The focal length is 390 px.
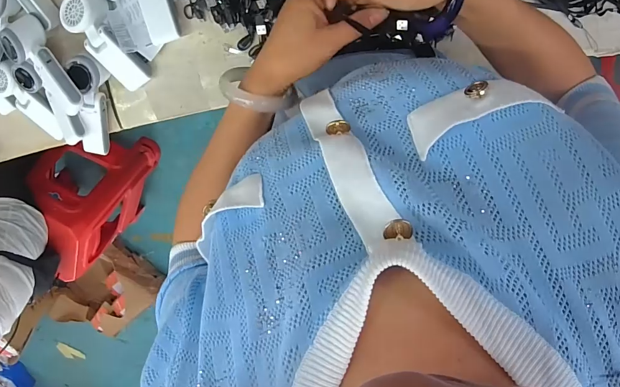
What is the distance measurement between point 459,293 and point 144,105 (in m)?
0.504

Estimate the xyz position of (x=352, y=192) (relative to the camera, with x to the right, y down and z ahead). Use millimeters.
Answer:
(25, 0, 230)

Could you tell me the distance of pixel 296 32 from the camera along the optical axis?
30.6 centimetres

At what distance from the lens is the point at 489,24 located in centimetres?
23.3

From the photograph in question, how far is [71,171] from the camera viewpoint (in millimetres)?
1362

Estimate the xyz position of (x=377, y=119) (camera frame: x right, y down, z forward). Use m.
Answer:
(0.046, -0.049, 0.251)

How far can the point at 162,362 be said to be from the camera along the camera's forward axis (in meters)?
0.229

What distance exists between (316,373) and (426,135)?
0.148m

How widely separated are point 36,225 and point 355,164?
3.277 ft

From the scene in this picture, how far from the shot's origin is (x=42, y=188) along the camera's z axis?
38.11 inches

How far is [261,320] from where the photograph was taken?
0.698 feet

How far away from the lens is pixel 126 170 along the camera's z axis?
3.793 ft

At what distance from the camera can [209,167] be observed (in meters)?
0.355

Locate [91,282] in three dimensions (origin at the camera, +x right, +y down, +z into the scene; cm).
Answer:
(-105.8, 46.6, 164.0)

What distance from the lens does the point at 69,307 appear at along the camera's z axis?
175.0 cm
